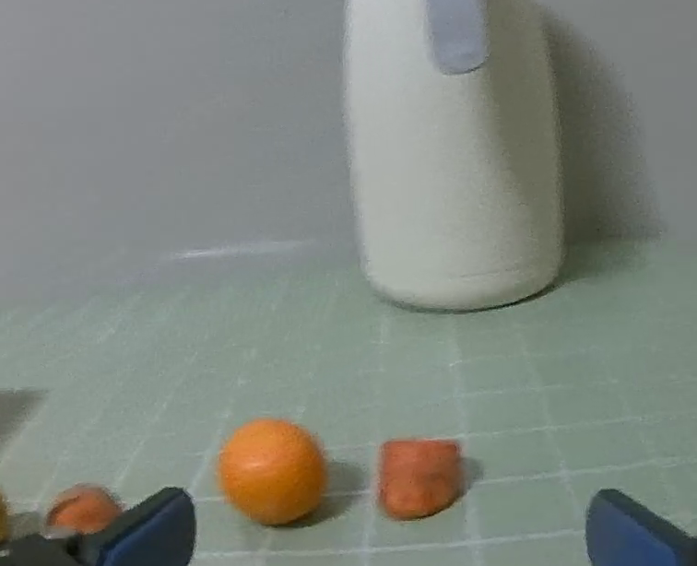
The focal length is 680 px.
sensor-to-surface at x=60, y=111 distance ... 0.528 meters.
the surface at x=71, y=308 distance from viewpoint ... 0.509 meters.
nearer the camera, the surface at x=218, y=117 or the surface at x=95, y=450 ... The surface at x=95, y=450.
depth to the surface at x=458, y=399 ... 0.308 meters.
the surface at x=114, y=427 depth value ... 0.324 meters.
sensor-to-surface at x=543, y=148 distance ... 0.382 meters.
